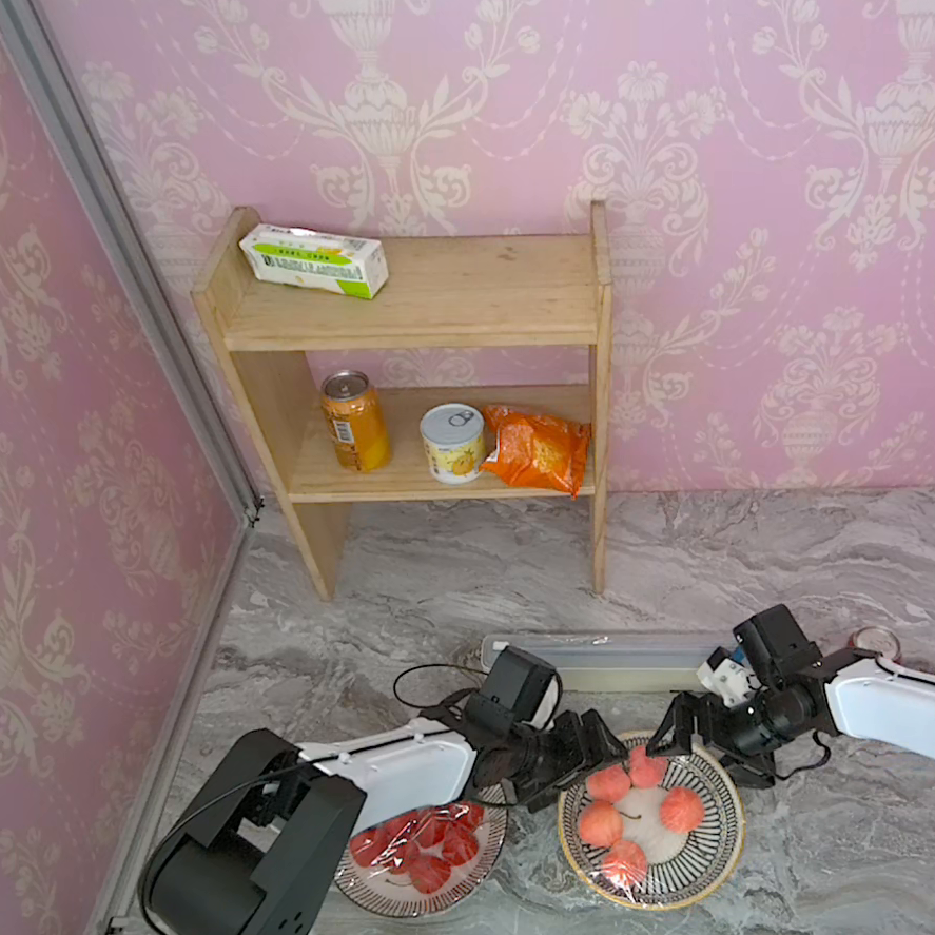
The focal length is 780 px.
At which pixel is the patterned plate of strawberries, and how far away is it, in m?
(420, 864), 0.837 m
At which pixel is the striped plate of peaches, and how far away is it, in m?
(653, 831), 0.888 m
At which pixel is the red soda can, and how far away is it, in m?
(871, 637), 0.928 m
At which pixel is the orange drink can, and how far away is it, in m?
(355, 411), 0.881 m
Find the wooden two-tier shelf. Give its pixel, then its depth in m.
(266, 304), 0.821 m
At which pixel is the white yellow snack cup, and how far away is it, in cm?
(453, 434), 92.3 cm
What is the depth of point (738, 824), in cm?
86.7
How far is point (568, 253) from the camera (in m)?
0.890
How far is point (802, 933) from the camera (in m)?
0.826
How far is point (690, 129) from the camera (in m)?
0.841
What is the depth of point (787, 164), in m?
0.869
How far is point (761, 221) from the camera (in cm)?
92.4
